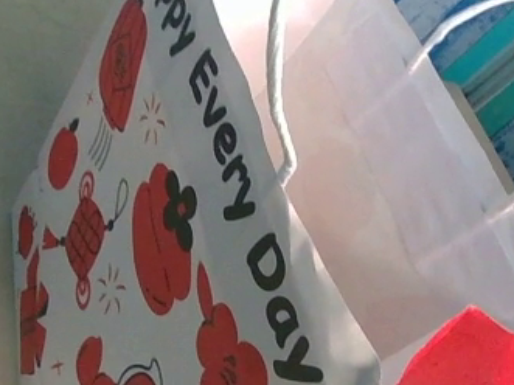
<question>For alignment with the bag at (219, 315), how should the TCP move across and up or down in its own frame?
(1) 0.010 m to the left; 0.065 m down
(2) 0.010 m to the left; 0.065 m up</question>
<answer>1</answer>
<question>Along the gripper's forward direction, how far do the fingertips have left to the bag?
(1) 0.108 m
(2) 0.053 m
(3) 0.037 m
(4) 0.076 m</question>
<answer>4</answer>
